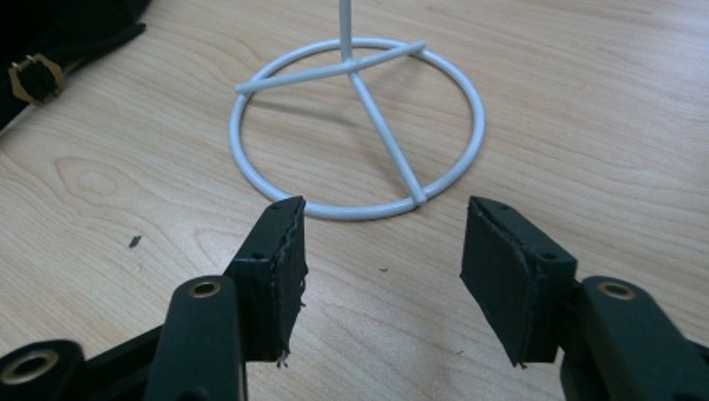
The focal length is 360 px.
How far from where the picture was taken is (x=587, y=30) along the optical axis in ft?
0.772

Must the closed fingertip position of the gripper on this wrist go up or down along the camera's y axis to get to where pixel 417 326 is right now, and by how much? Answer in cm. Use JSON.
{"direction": "down", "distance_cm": 4.0}

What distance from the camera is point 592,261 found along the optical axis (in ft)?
0.476

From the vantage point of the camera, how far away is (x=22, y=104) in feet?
0.678

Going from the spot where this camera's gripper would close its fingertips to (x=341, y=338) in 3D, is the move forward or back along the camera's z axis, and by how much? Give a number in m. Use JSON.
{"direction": "forward", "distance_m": 0.020}

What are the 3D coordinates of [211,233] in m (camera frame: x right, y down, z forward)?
(-0.063, 0.015, 0.160)

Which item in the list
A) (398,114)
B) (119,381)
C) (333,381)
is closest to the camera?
(119,381)

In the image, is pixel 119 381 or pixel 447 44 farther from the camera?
pixel 447 44

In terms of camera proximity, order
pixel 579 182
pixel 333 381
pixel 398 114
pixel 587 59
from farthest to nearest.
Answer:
pixel 587 59, pixel 398 114, pixel 579 182, pixel 333 381

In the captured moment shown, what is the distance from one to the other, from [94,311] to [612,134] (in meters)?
0.249

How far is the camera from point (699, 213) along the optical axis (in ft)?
0.510

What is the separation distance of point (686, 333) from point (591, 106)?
4.71 inches

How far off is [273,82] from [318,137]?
40 mm

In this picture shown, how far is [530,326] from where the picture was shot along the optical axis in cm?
7.3

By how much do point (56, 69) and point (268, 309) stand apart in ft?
0.781

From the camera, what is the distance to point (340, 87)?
212 millimetres

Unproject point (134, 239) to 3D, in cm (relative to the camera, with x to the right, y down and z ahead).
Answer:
(-9.7, 1.8, 15.9)

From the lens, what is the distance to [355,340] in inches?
5.19

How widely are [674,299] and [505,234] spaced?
10.5cm

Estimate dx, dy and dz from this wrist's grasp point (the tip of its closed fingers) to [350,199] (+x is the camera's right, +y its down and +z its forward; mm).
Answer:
(-10, -7, 55)

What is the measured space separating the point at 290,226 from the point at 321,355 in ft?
0.220

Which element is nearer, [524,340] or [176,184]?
[524,340]

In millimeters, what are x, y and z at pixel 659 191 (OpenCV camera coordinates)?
(138, -4, 163)

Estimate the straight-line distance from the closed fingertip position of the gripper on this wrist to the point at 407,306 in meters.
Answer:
0.044

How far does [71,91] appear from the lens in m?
0.221

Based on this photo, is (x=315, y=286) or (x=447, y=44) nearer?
(x=315, y=286)

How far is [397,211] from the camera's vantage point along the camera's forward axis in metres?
0.159
